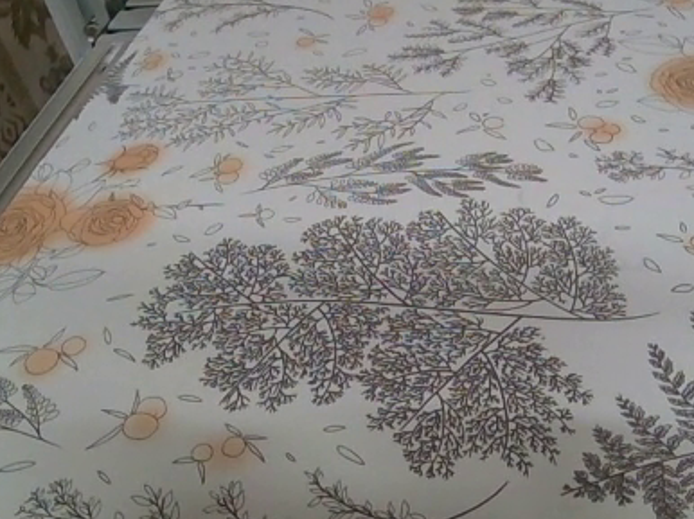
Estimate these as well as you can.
In this photo, of the point at (486, 471) and the point at (344, 149), the more distant one is the point at (344, 149).
In this photo, of the point at (376, 176) and the point at (218, 42), the one closer to the camera is the point at (376, 176).
The distance separating the point at (81, 185) and the point at (486, 471) is roughly twenty-one centimetres.
Between the point at (624, 458) and the point at (572, 33), the one that lies farther from the camera is the point at (572, 33).
Along the camera's viewing axis, the point at (81, 185) is twenty-nine centimetres out.
From the point at (218, 42) to the point at (624, 458) it is twenty-eight centimetres.
